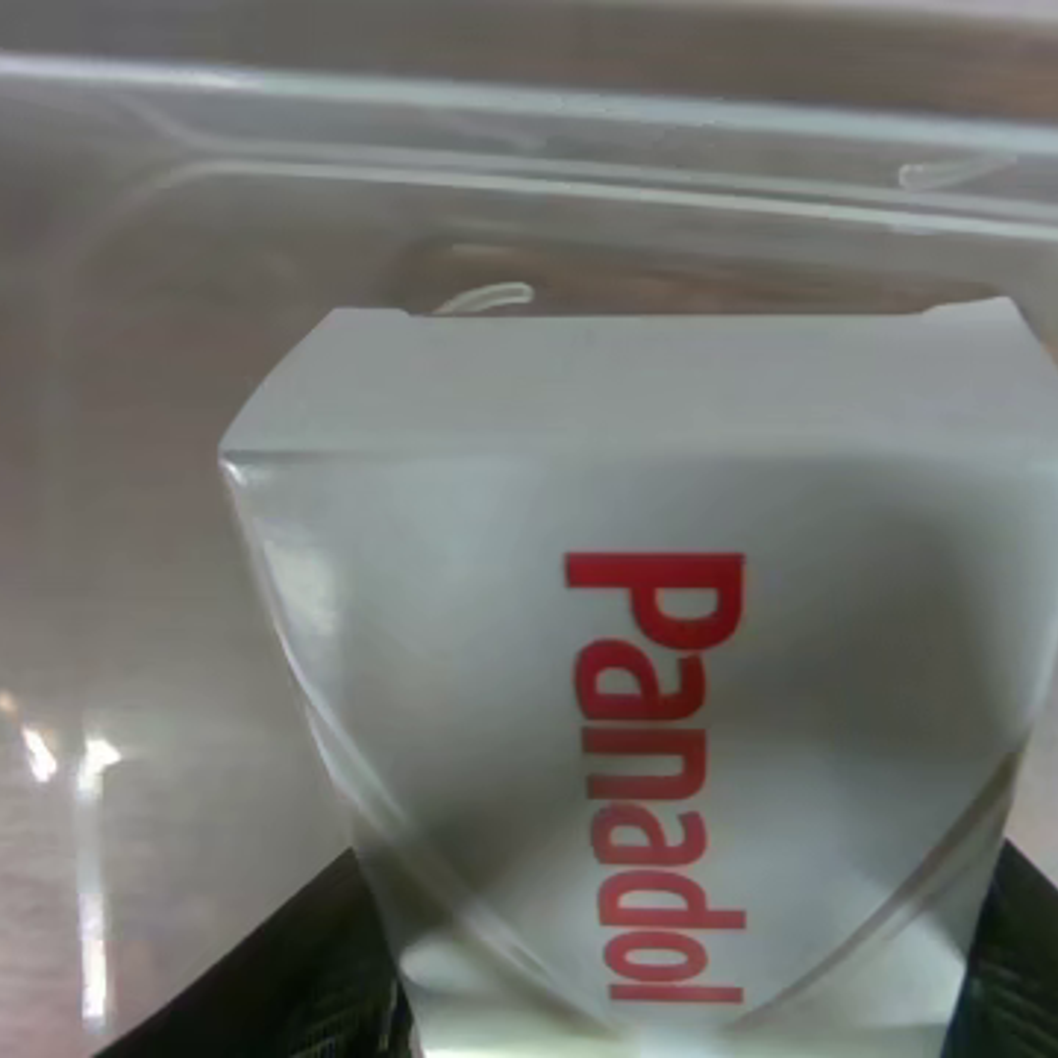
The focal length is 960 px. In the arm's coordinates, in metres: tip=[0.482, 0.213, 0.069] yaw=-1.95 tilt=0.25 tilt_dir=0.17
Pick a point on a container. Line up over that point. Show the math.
Container: at (57, 201)
Where the gripper would land: (630, 875)
Offset right in the picture ≈ -0.113 m
Offset up in the picture ≈ 0.075 m
Picture right, in the arm's axes = (cos(yaw), sin(yaw)) = (cos(-1.95), sin(-1.95)) = (-0.370, -0.929)
Picture up, in the arm's axes = (-sin(yaw), cos(yaw)) = (0.929, -0.370)
Move = offset right * picture right + offset up * picture up = -0.113 * (-0.370, -0.929) + 0.075 * (0.929, -0.370) = (0.111, 0.077) m
New position = tip + move = (0.482, 0.213) + (0.111, 0.077) = (0.593, 0.290) m
Length of the move = sqrt(0.111^2 + 0.077^2) = 0.135 m
Lined up before moving (within 0.02 m)? 0.135 >= 0.02, so no
